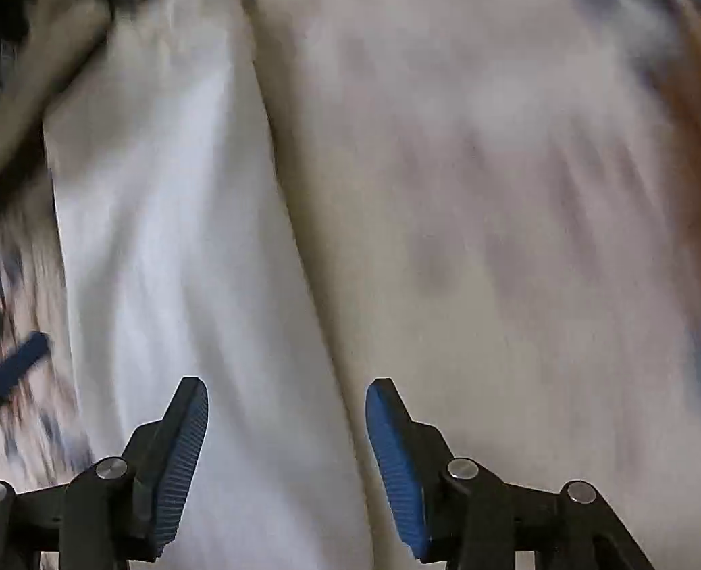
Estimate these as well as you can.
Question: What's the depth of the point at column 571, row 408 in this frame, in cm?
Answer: 14.2

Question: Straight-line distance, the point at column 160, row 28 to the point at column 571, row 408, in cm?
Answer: 32.7

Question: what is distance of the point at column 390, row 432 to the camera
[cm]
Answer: 9.4

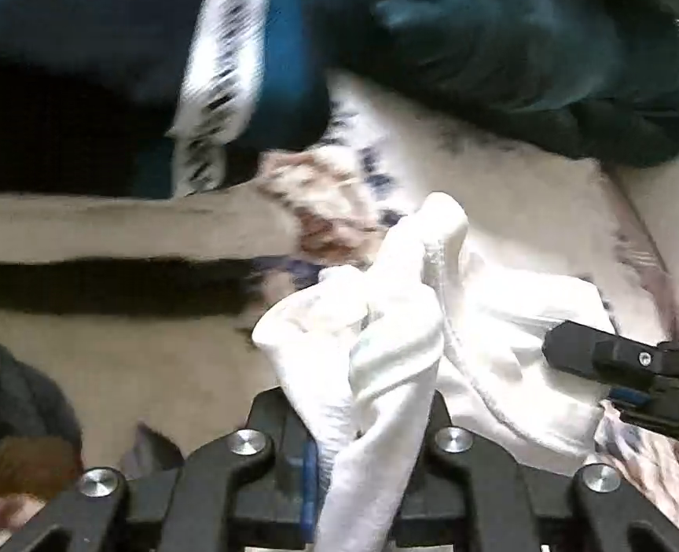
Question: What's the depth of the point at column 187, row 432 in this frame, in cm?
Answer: 15.8

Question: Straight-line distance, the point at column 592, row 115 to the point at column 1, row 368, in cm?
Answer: 69.9

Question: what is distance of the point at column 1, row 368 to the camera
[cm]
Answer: 12.9

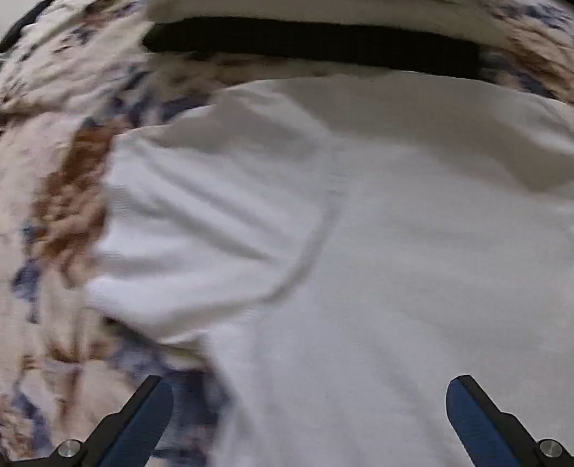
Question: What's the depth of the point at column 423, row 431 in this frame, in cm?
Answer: 14.8

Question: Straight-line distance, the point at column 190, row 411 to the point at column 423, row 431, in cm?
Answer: 14.6

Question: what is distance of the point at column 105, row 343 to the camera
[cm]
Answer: 22.3

